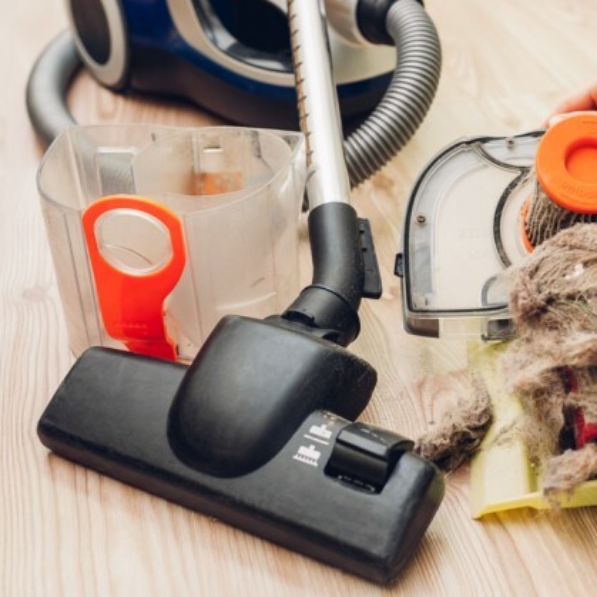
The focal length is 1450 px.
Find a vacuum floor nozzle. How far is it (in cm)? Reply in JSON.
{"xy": [268, 502], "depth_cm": 91.1}
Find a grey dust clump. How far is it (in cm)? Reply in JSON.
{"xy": [586, 348], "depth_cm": 89.0}
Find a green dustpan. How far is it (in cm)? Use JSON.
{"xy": [520, 478], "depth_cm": 97.0}
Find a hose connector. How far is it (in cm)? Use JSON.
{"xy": [382, 6], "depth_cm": 128.2}
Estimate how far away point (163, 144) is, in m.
1.091
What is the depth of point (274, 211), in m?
1.065
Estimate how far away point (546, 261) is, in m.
0.935
